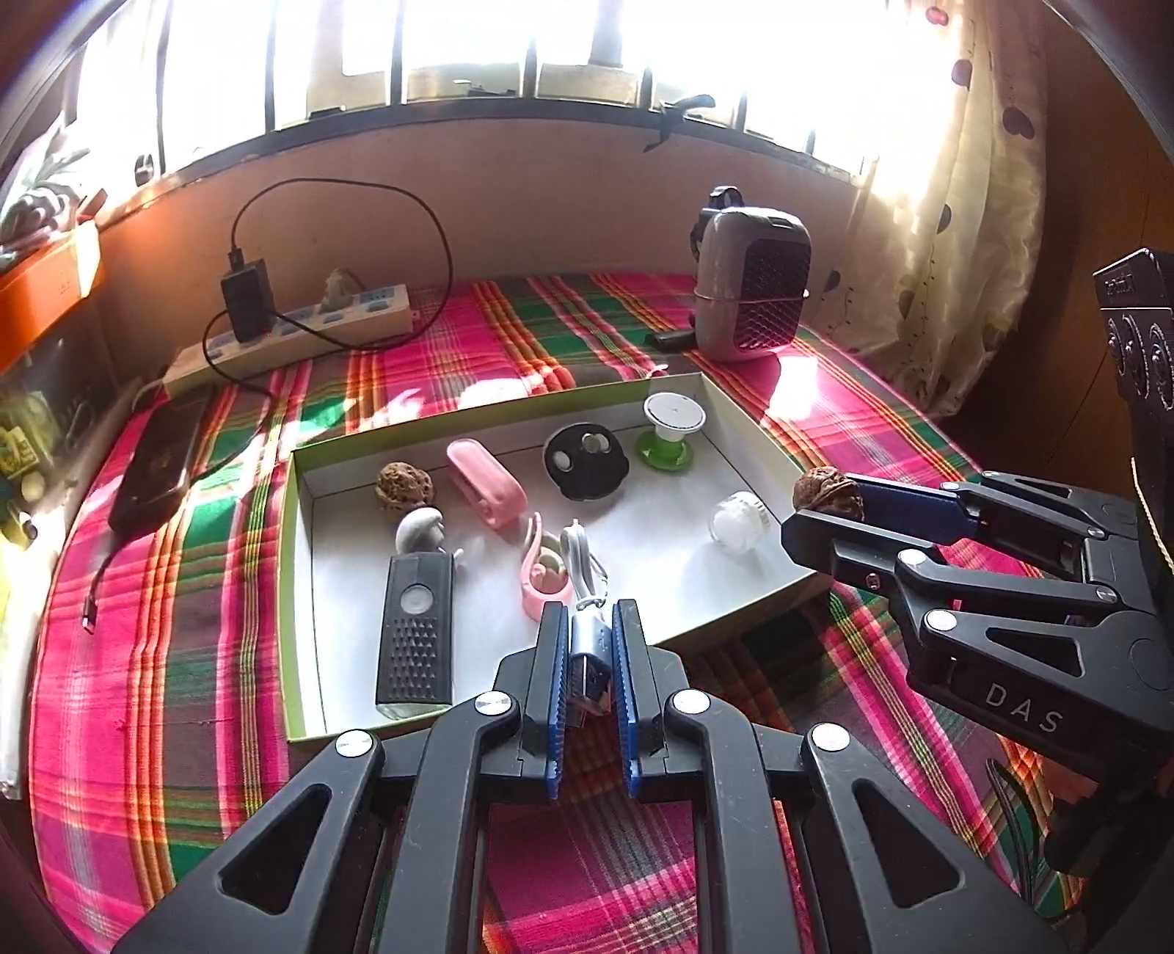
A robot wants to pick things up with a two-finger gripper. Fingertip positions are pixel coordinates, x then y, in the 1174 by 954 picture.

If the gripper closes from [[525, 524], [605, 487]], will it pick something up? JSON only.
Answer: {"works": false, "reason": "finger_hits_object"}

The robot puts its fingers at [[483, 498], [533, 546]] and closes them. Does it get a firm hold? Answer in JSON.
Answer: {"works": false, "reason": "finger_hits_object"}

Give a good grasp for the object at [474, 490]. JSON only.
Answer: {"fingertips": [[447, 522], [520, 473]]}

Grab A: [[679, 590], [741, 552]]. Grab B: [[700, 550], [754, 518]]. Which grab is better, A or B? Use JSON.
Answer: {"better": "B", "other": "finger_hits_object"}

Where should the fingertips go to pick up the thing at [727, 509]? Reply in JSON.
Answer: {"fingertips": [[682, 490], [796, 573]]}

